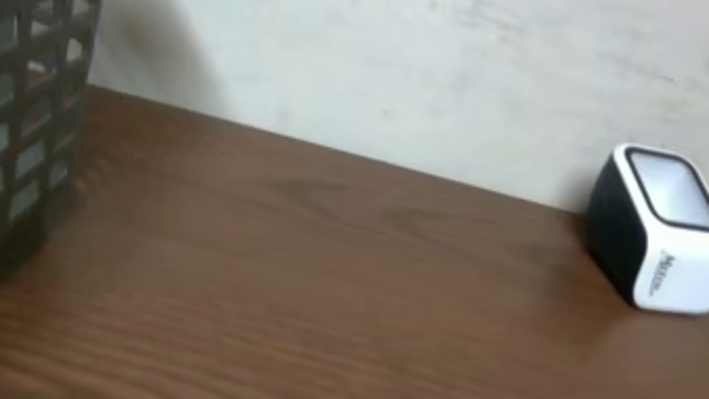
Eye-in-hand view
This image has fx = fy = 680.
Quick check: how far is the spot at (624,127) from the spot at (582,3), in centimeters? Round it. Approximately 12 cm.
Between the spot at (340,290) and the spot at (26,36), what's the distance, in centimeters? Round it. Around 22 cm.
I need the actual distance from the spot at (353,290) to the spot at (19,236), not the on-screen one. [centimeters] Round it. Around 19 cm, point to point.
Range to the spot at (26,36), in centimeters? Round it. Somewhere near 30 cm.
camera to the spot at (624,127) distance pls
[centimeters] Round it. Close to 59 cm.
